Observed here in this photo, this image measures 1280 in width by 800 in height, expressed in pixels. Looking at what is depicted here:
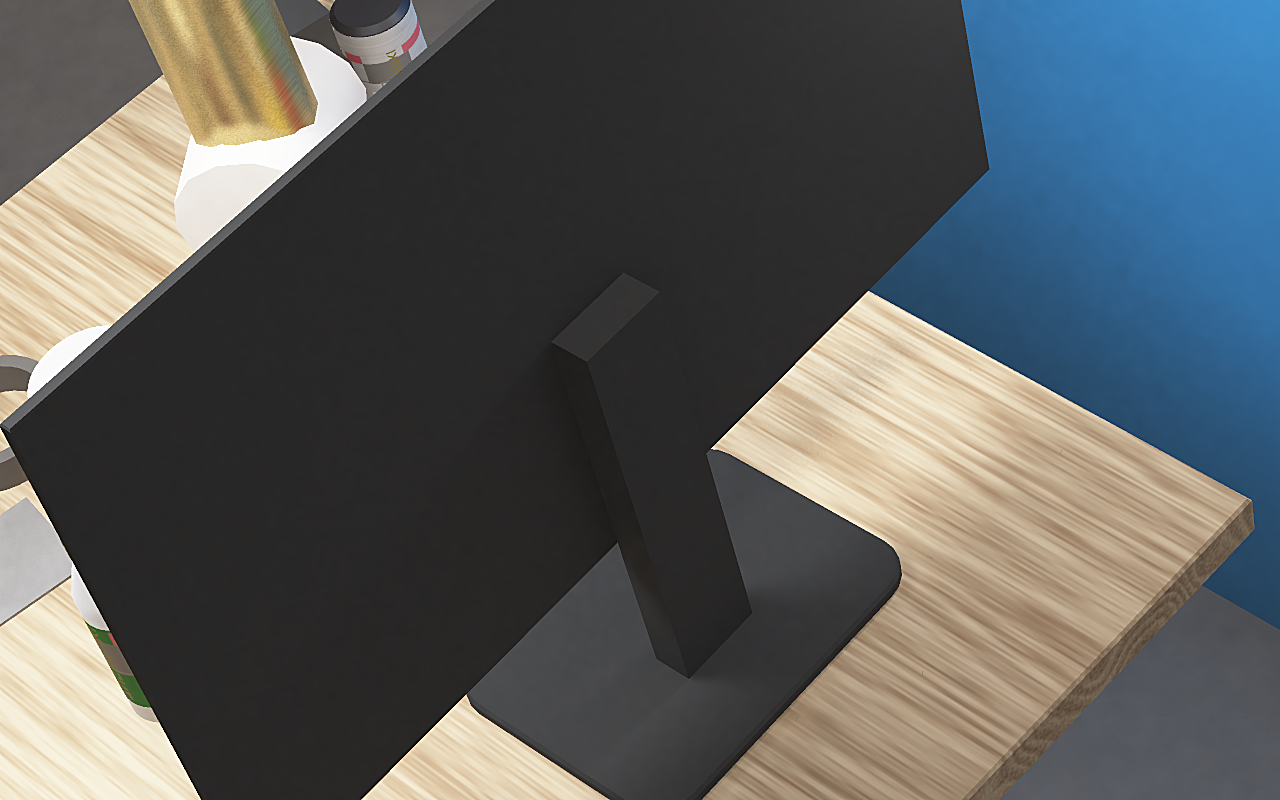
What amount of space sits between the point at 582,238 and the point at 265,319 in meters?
0.210

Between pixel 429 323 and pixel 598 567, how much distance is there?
0.361 m

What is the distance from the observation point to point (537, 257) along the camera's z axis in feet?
5.133

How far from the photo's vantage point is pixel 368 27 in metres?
2.013

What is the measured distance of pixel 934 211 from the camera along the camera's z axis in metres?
1.823

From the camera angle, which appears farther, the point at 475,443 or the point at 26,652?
the point at 26,652

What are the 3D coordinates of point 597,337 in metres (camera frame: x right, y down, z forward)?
(-0.021, -0.031, 1.595)

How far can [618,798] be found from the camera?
1742mm

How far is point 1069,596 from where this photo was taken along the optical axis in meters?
1.781

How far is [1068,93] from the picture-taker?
2.301 m

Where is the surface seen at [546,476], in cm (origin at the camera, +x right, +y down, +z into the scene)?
(-4.8, 3.9, 164.7)

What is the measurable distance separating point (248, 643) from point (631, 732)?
31.3 centimetres

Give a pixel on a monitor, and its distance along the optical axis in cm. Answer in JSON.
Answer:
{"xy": [511, 398], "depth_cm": 159.7}

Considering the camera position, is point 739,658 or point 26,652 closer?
point 739,658

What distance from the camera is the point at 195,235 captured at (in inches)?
78.28

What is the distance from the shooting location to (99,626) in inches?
70.34

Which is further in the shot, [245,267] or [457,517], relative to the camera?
[457,517]

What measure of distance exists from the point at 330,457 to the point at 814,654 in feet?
1.245
